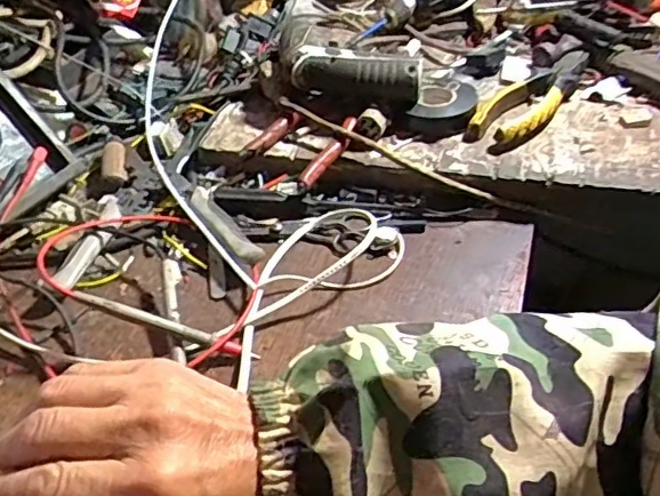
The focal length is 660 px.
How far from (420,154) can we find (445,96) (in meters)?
0.07

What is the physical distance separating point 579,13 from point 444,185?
29.1cm

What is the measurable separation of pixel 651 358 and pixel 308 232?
0.27 m

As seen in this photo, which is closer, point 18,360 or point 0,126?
point 18,360

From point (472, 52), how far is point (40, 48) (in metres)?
0.42

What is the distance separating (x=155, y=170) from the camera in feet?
1.91

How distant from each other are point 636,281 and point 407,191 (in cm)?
19.6

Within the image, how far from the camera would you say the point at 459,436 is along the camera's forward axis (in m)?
0.31

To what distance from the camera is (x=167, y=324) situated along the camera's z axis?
0.43 metres

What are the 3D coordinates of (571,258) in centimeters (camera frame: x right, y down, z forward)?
(19.5, 0.9, 53.8)

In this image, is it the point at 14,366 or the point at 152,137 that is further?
the point at 152,137

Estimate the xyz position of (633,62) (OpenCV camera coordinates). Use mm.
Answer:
(281, -172, 616)

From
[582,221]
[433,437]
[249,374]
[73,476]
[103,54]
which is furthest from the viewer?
[103,54]

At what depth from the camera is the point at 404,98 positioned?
566mm

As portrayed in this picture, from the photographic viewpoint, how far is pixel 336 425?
29.8 cm

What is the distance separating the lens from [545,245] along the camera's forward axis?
53.6 centimetres

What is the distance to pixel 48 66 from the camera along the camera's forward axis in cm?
67.4

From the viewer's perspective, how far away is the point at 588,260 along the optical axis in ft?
1.75

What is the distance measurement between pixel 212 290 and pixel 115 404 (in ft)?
0.67

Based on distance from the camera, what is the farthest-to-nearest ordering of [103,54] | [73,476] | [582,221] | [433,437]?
1. [103,54]
2. [582,221]
3. [433,437]
4. [73,476]

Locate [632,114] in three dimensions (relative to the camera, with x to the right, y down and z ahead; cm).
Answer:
(26.2, -11.6, 57.8)

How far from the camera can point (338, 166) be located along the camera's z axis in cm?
55.6

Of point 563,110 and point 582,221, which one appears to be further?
point 563,110
